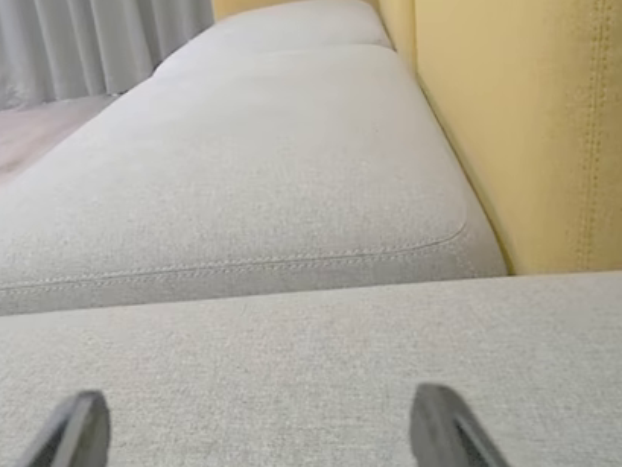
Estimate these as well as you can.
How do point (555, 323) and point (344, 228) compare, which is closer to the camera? It's point (555, 323).
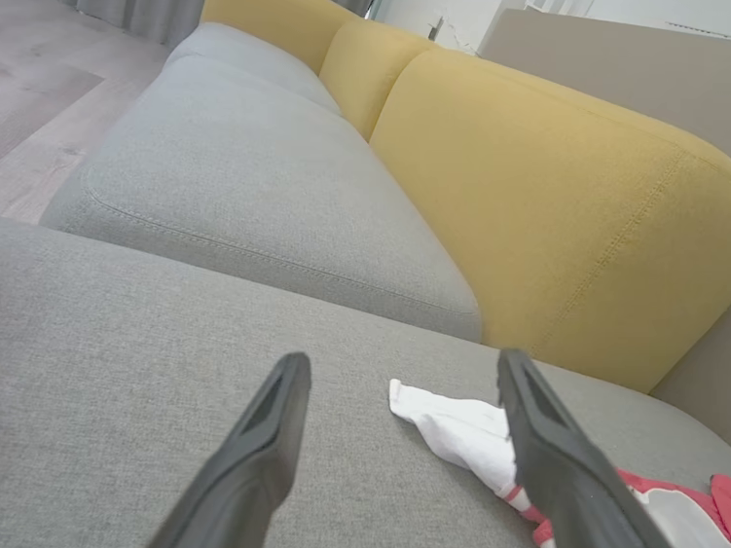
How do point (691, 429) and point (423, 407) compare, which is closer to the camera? It's point (423, 407).
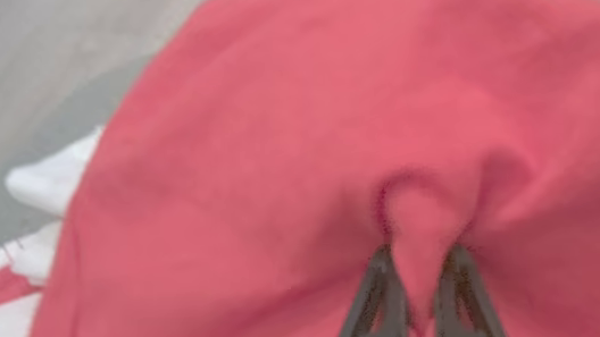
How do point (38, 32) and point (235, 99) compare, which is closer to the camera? It's point (235, 99).
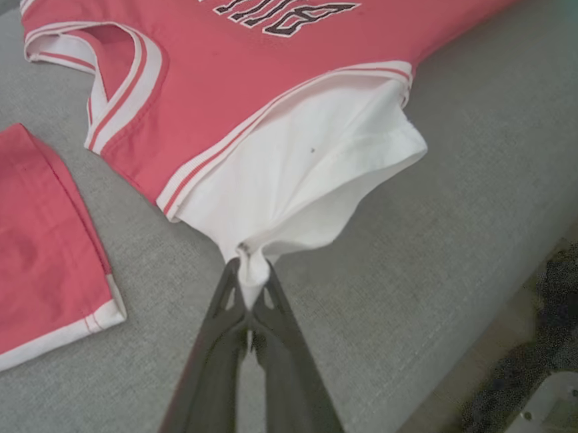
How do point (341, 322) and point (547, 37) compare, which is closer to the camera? It's point (341, 322).
